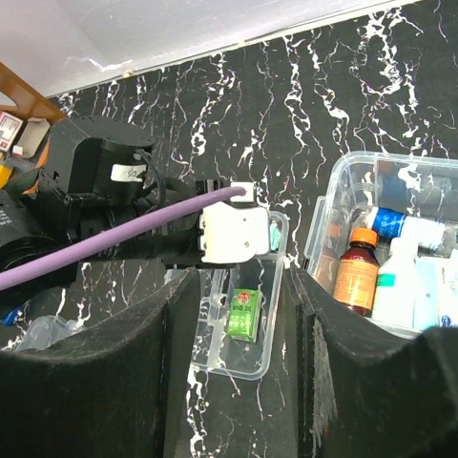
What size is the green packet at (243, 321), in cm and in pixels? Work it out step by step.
True size ≈ 5.9 cm
Opposite edges: (241, 340), (247, 290)
Size in the image = √((247 − 241)² + (340 − 290)²) = 50 px
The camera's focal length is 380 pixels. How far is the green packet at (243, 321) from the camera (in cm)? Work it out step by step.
Distance = focal length × true size ÷ size in the image = 380 × 5.9 ÷ 50 = 44.8 cm
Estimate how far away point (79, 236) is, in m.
0.284
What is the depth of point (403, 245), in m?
0.411
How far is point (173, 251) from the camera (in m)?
0.359
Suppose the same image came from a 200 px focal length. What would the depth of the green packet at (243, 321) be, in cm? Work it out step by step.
Distance = focal length × true size ÷ size in the image = 200 × 5.9 ÷ 50 = 23.6 cm
